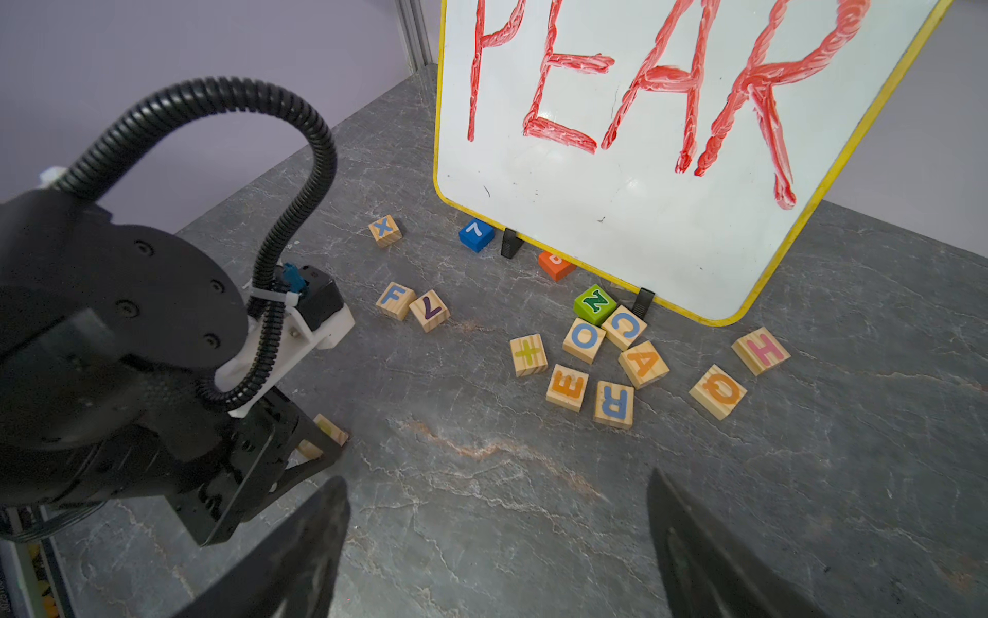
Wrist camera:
find the forward offset of the plus-sign block at (530, 359) from the fingertips along the tool axis
[A] 42.7 centimetres [B] 9.3 centimetres [C] 4.3 centimetres [D] 19.9 centimetres
-> [D] 19.9 centimetres
my fingertips and the whiteboard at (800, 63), less than 20 centimetres apart?
[A] No [B] Yes
-> [A] No
The gripper must shift which way to line up with the plus-sign block at (530, 359), left or right?
[A] right [B] left
-> [A] right
